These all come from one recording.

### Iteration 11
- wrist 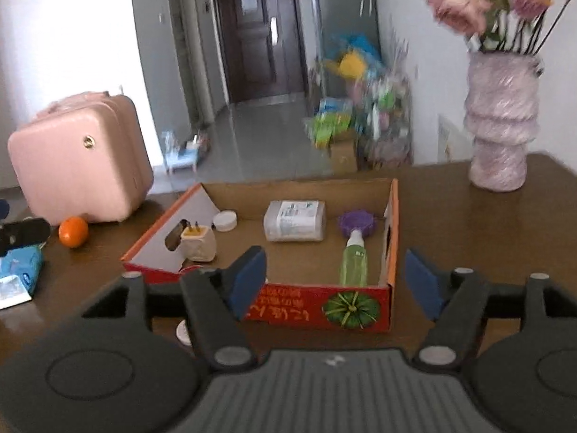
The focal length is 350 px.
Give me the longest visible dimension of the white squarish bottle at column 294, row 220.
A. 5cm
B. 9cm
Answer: B

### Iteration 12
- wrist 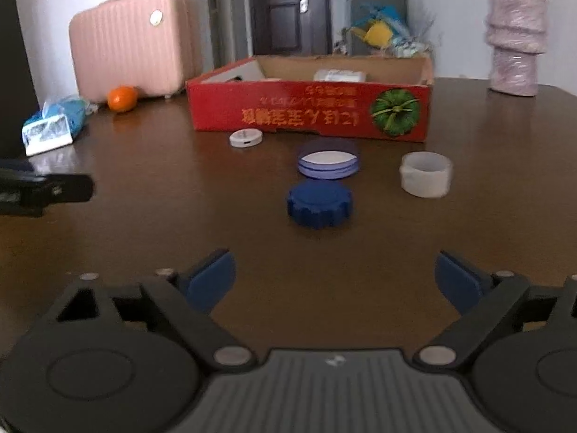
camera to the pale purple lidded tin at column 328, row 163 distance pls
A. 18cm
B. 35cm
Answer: B
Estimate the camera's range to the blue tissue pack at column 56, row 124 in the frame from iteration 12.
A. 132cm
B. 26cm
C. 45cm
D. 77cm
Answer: C
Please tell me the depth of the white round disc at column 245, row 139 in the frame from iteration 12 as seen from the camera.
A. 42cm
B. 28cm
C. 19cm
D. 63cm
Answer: A
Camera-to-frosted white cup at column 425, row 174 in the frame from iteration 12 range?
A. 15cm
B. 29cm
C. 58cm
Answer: B
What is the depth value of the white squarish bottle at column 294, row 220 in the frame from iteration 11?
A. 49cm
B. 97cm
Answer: A
